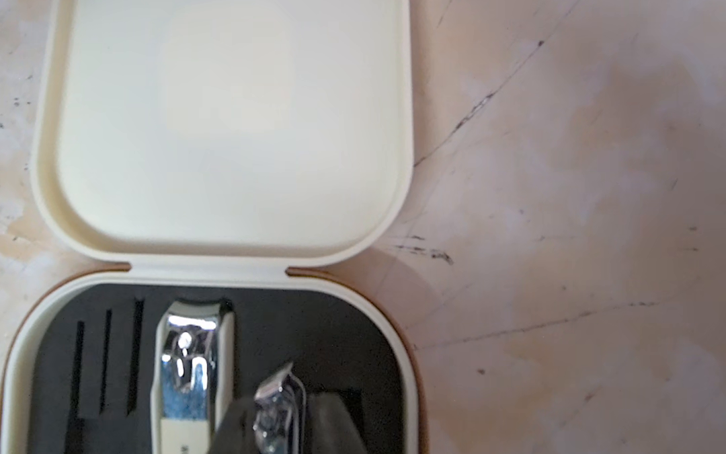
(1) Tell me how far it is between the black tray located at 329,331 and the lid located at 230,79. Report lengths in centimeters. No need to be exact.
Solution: It's about 7cm.
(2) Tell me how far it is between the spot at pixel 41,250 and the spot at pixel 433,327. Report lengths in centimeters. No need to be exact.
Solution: It's about 12cm.
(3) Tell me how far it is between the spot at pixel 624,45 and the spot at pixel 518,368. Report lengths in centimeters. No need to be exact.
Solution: It's about 9cm.
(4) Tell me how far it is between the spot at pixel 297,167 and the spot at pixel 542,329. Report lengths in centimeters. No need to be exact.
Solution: It's about 8cm.
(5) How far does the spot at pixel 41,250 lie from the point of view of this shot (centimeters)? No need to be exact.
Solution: Approximately 12cm.
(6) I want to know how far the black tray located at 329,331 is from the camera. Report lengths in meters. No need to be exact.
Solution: It's 0.12m away.
